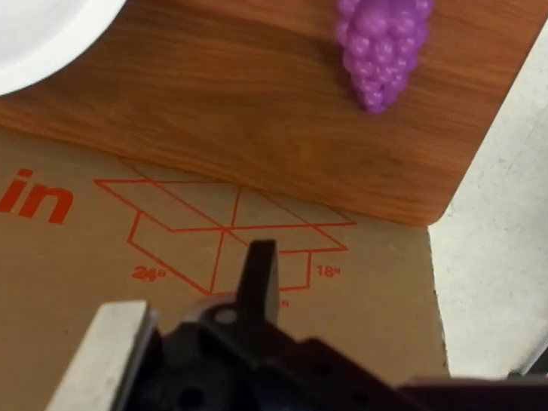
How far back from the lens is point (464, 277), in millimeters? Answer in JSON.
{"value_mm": 1355}
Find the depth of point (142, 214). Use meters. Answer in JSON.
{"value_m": 0.295}
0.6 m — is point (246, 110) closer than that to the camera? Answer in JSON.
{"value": true}
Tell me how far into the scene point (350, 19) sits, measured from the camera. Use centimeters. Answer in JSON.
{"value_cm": 24.3}
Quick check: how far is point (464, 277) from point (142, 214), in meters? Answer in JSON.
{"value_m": 1.207}
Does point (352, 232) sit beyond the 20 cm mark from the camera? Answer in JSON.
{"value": true}
